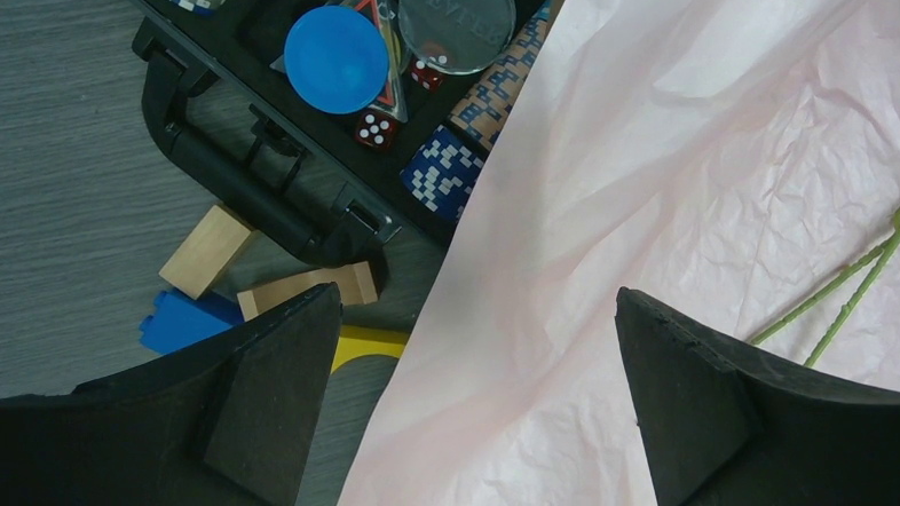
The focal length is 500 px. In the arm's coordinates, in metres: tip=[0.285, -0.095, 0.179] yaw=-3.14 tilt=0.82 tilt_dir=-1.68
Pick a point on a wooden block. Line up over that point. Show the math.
Wooden block: at (216, 242)
Spot straight below the gripper: (463, 275)
Offset right in the image ≈ -0.127 m
Offset up in the image ≈ 0.005 m
Image right, in the arm's axes = (cos(yaw), sin(yaw)) = (cos(-3.14), sin(-3.14)) = (-1.000, -0.002)
Image up, in the arm's axes = (-sin(yaw), cos(yaw)) = (0.002, -1.000)
Move = offset right × image right + offset up × image up = -0.127 × (-1.000, -0.002) + 0.005 × (0.002, -1.000) = (0.127, -0.005) m
Target = tip + move = (0.285, -0.095) + (0.127, -0.005) = (0.412, -0.100) m
Distance to move = √(0.127² + (-0.005)²) = 0.127 m
Lined up already (within 0.02 m)? 0.127 ≥ 0.02, so no
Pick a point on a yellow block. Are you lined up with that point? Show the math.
Yellow block: at (362, 342)
Spot straight below the gripper: (463, 275)
Offset right in the image ≈ -0.050 m
Offset up in the image ≈ -0.055 m
Image right, in the arm's axes = (cos(yaw), sin(yaw)) = (cos(-3.14), sin(-3.14)) = (-1.000, -0.002)
Image up, in the arm's axes = (-sin(yaw), cos(yaw)) = (0.002, -1.000)
Move = offset right × image right + offset up × image up = -0.050 × (-1.000, -0.002) + (-0.055) × (0.002, -1.000) = (0.050, 0.055) m
Target = tip + move = (0.285, -0.095) + (0.050, 0.055) = (0.335, -0.040) m
Distance to move = √(0.050² + 0.055²) = 0.074 m
Lined up (within 0.02 m)? 0.074 ≥ 0.02, so no
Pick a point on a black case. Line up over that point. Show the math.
Black case: at (197, 48)
Spot straight below the gripper: (463, 275)
Offset right in the image ≈ -0.121 m
Offset up in the image ≈ 0.100 m
Image right, in the arm's axes = (cos(yaw), sin(yaw)) = (cos(-3.14), sin(-3.14)) = (-1.000, -0.002)
Image up, in the arm's axes = (-sin(yaw), cos(yaw)) = (0.002, -1.000)
Move = offset right × image right + offset up × image up = -0.121 × (-1.000, -0.002) + 0.100 × (0.002, -1.000) = (0.121, -0.100) m
Target = tip + move = (0.285, -0.095) + (0.121, -0.100) = (0.406, -0.195) m
Distance to move = √(0.121² + (-0.100)²) = 0.157 m
Lined up already (within 0.02 m)? 0.157 ≥ 0.02, so no
